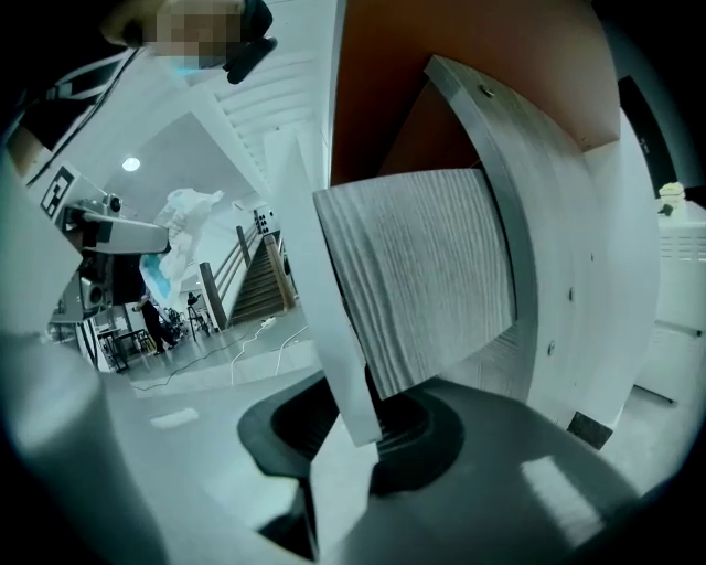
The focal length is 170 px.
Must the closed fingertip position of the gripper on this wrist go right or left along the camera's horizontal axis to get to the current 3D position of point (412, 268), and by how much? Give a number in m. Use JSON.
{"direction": "right", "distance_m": 0.032}

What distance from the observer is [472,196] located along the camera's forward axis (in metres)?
0.07

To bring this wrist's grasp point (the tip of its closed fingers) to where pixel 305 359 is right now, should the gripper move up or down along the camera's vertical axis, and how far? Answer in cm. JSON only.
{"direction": "down", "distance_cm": 42.2}

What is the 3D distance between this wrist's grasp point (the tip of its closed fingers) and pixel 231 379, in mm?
1241

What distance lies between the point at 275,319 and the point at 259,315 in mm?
983

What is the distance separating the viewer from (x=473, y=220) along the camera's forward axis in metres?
0.07

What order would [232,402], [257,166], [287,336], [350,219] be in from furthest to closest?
[257,166] → [287,336] → [232,402] → [350,219]

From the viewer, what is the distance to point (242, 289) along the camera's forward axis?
137.70 inches

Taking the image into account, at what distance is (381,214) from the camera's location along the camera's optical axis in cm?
6.5

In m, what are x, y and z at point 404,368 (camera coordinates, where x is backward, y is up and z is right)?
(-0.070, -0.040, 0.023)

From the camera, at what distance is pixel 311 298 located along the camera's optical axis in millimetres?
59

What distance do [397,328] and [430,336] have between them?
0.02 m

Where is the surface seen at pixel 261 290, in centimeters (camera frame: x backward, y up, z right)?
(-333.5, -20.7, -198.6)

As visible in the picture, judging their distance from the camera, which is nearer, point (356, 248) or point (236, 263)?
point (356, 248)

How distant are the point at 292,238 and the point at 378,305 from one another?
1.65 inches

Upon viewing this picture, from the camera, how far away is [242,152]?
1925 millimetres

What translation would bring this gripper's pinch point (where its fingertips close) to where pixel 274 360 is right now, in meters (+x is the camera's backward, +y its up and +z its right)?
(-0.812, -0.438, -0.487)

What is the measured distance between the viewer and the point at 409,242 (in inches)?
2.65

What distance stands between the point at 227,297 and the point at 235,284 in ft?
1.78

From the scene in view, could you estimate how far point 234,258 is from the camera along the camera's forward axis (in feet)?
12.40

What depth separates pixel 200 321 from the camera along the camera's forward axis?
8.358 feet

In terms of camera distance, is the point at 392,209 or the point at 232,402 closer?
the point at 392,209

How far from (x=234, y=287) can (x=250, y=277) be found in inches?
21.09

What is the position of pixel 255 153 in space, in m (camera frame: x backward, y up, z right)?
(-2.222, 2.213, -1.709)

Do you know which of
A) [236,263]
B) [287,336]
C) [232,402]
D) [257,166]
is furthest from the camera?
[236,263]

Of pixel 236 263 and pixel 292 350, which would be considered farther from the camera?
pixel 236 263

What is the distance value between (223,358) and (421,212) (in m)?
1.55
